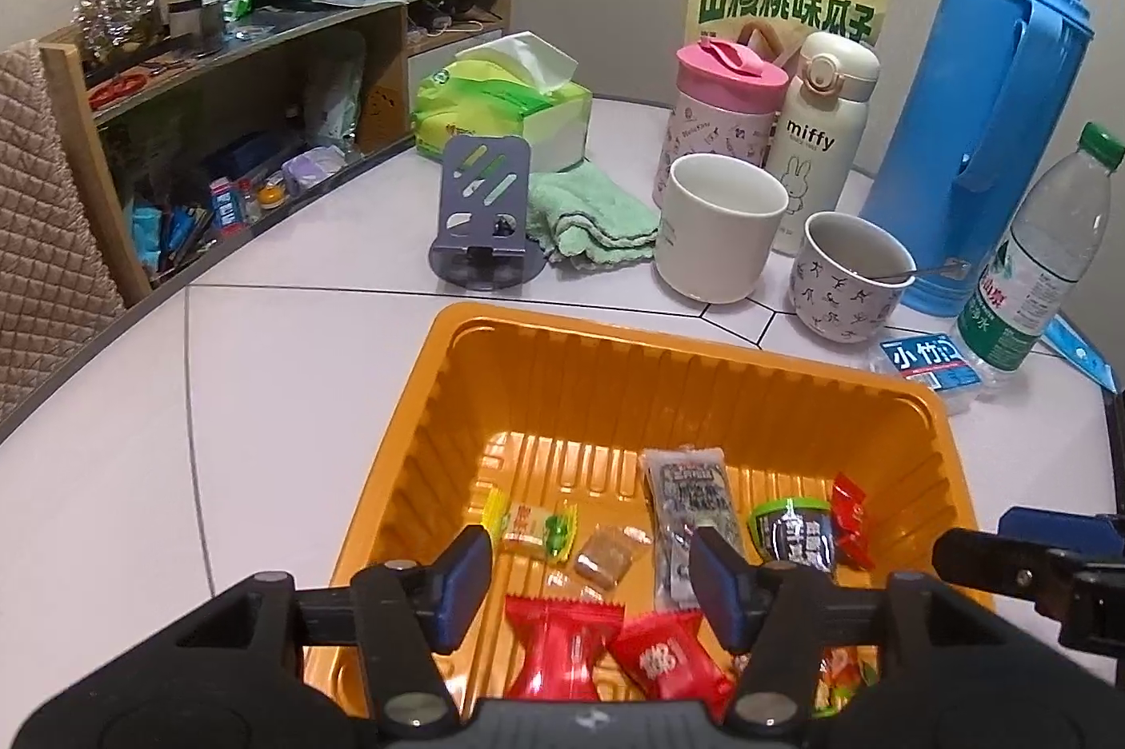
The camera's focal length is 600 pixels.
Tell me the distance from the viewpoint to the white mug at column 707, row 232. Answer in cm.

37.1 centimeters.

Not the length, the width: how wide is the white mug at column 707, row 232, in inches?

3.1 inches.

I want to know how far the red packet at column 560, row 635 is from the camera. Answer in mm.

230 millimeters.

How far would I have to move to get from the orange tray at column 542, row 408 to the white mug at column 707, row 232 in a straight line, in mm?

159 millimeters.

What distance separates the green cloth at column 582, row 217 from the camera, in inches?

16.3 inches.

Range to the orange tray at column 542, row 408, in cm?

31.9 centimeters.

